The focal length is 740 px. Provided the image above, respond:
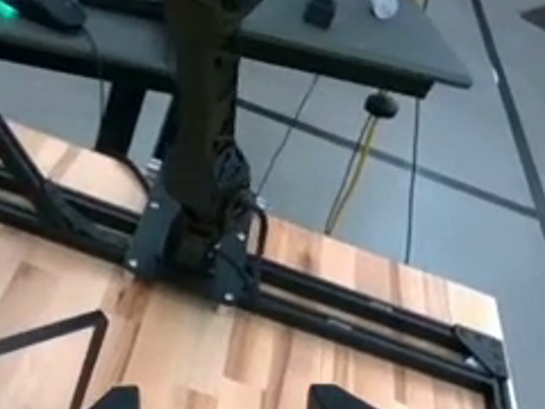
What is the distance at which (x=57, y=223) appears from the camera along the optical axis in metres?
0.769

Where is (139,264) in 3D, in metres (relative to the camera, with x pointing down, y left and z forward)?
(0.065, 0.144, 0.775)

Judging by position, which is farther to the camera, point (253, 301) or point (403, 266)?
point (403, 266)

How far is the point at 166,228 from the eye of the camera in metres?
0.818

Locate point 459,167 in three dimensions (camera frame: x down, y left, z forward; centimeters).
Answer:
(-15.0, -79.4, 337.6)

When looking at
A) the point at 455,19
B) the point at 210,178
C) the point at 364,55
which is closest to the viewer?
the point at 210,178

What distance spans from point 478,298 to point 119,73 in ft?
1.866

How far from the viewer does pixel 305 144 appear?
304.2 centimetres

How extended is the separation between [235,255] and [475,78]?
3.711 meters

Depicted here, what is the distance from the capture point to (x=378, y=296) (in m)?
0.912

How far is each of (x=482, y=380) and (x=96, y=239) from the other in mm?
459

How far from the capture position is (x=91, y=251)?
2.579 ft

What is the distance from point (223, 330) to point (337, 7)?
63.6 centimetres

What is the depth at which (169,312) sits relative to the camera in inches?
30.08

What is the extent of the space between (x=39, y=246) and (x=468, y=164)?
9.452 ft

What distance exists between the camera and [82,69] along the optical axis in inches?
39.80

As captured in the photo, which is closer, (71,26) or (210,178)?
(210,178)

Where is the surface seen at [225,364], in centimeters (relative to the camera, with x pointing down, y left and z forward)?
(16.4, 4.9, 73.7)

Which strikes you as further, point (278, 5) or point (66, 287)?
point (278, 5)

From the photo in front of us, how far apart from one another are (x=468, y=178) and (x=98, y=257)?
2715mm

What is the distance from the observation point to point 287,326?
2.681 ft

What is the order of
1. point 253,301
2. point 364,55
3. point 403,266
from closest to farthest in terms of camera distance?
point 253,301 < point 403,266 < point 364,55

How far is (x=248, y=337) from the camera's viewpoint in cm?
77.8
